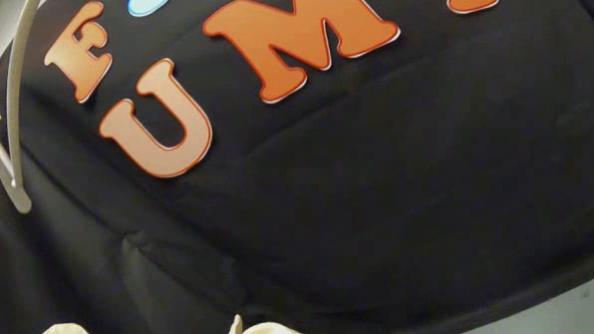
(1) what is distance between point (305, 19) and point (331, 278)
Report lengths in centimetres. No need to be exact. Spell it out.
Solution: Eighty centimetres.
(2) Depth estimate for point (306, 294), please. Report lengths in centimetres. No need to be exact. Spell it out.
Solution: Ninety-two centimetres.
(3) What's the straight distance from point (86, 114) over to point (306, 294) (centimetres)? No need to be exact. Spell it out.
Solution: Ninety-four centimetres.
(4) Which sits in front relative to the camera, point (305, 19) or point (331, 278)?
Solution: Point (305, 19).
